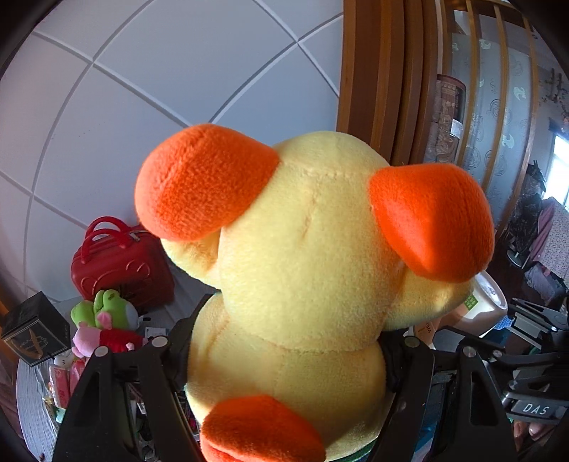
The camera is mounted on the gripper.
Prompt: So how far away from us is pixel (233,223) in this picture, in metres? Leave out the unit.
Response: 0.068

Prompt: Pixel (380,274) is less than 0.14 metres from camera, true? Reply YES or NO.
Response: YES

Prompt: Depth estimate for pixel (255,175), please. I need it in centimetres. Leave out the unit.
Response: 6.4

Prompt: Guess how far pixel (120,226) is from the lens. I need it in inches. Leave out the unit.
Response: 18.7

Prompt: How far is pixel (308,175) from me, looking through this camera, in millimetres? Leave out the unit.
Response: 67

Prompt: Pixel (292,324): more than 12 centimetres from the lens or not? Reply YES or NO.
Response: NO

